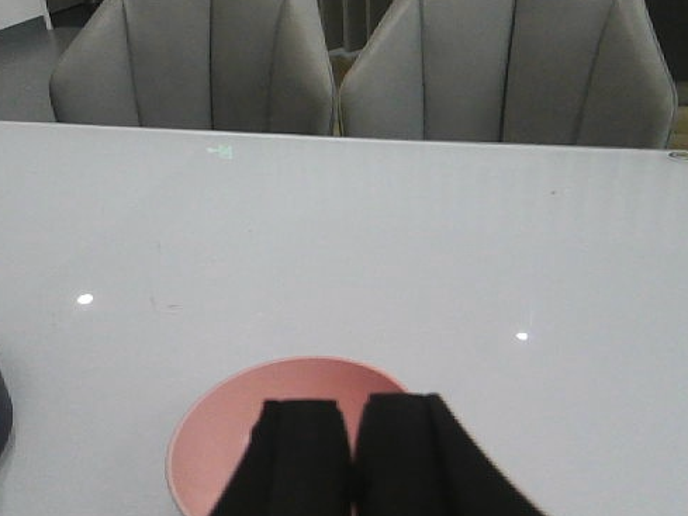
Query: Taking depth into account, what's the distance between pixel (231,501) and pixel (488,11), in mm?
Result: 1094
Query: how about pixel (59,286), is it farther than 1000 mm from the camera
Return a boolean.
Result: False
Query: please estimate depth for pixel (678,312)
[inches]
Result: 21
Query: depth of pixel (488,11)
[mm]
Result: 1072
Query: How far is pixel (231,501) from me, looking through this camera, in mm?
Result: 84
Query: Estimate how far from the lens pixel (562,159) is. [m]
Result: 0.79
